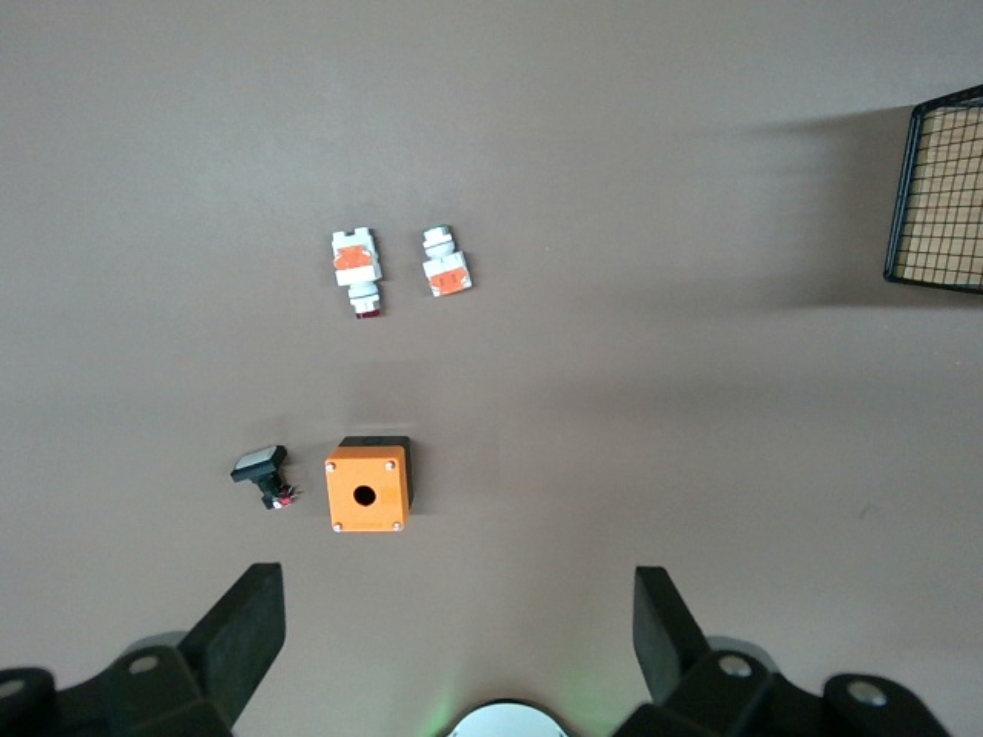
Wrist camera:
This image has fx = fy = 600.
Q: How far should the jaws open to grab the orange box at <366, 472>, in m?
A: 0.081 meters
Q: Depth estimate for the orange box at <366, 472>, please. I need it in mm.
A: 571 millimeters
